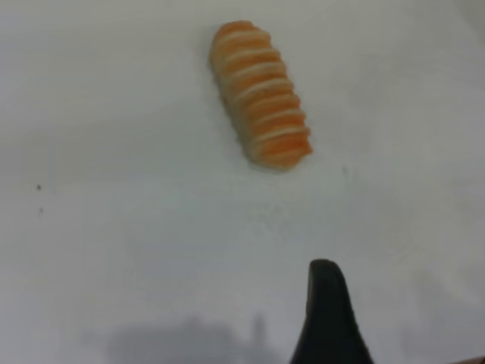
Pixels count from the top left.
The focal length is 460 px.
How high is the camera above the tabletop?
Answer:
39.9 centimeters
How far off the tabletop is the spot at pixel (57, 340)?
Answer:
0.0 centimeters
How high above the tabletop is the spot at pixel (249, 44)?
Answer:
3.6 centimeters
